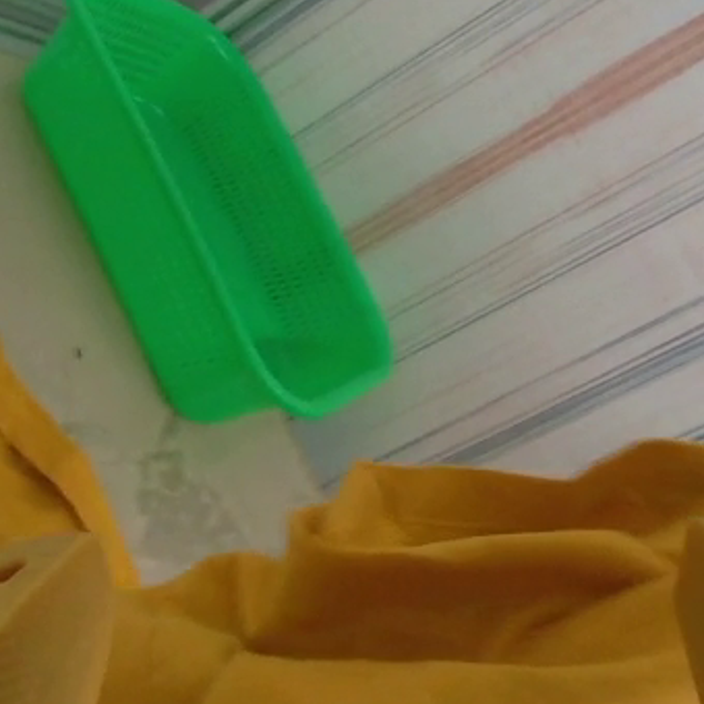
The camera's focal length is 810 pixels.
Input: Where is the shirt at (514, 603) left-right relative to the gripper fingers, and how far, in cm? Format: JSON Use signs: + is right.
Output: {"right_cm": 2.5}
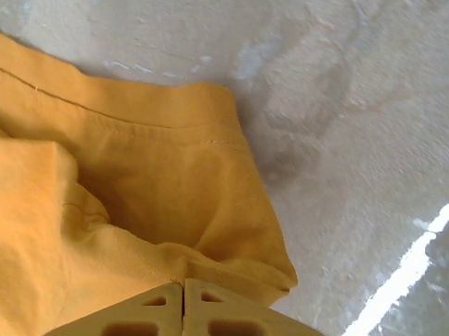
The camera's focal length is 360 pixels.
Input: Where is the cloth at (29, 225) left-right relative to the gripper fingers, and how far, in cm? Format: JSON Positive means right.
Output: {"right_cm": -7.9}
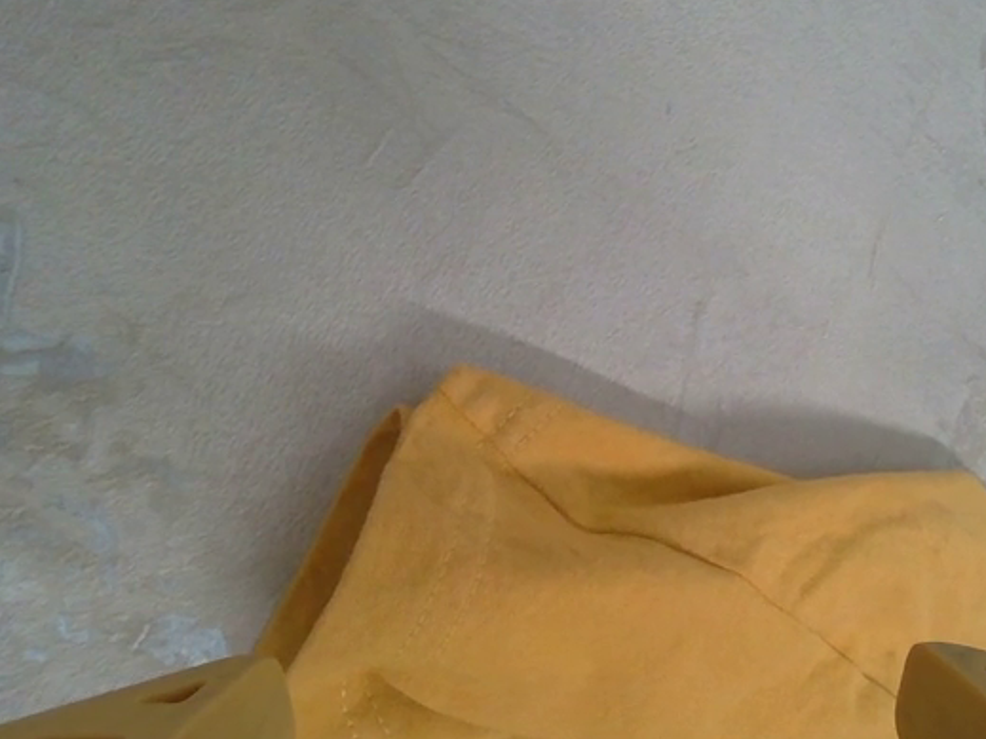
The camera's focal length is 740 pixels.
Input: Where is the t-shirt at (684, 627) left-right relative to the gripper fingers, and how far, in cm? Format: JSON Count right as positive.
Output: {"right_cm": 2.2}
